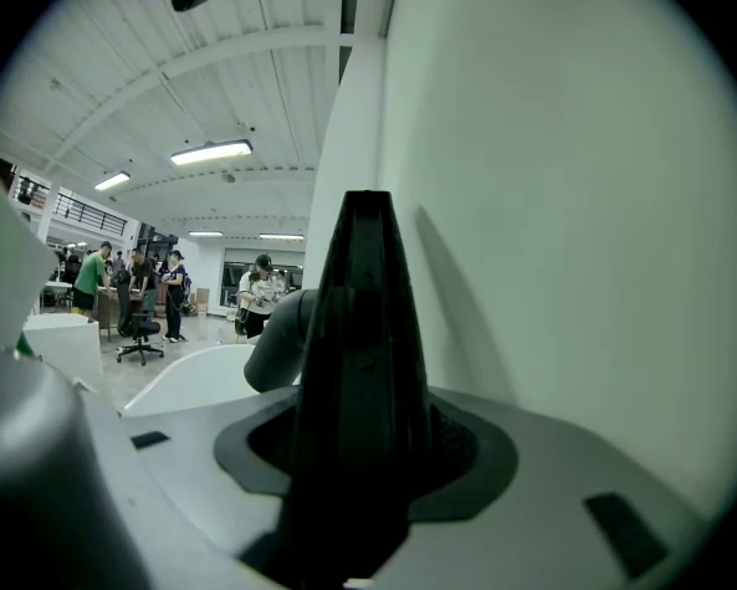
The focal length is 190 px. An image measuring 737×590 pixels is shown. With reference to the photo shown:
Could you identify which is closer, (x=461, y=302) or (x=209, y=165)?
(x=461, y=302)

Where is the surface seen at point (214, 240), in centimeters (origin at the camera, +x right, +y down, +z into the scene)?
(-517.9, -181.0, 511.8)

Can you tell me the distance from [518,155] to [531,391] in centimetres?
11.6

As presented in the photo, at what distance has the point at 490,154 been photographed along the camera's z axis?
8.9cm

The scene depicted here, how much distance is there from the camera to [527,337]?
0.071 m

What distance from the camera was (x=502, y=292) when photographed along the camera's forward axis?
0.089m

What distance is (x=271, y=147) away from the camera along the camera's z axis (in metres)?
1.972

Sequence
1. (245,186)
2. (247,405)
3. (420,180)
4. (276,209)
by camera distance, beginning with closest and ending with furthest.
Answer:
(247,405) < (420,180) < (245,186) < (276,209)

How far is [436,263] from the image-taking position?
0.169m

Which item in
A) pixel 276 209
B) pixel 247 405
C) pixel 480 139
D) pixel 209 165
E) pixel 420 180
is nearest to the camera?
pixel 247 405

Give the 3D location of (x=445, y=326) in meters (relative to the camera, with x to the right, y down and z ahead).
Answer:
(0.063, 0.026, 0.147)

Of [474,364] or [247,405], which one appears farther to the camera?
[474,364]

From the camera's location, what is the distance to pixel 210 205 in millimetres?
3464

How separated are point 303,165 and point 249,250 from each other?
4.049m

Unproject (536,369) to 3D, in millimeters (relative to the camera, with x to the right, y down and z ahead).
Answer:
(73, 33, 63)

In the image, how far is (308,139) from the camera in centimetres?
190.5

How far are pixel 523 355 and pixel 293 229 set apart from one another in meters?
5.393

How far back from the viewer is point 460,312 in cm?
12.8

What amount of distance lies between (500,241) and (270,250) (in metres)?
6.213

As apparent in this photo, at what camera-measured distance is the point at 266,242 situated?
5254 millimetres

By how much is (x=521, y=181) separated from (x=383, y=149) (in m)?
0.559

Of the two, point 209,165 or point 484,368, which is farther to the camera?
point 209,165

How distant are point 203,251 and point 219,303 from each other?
1.895m
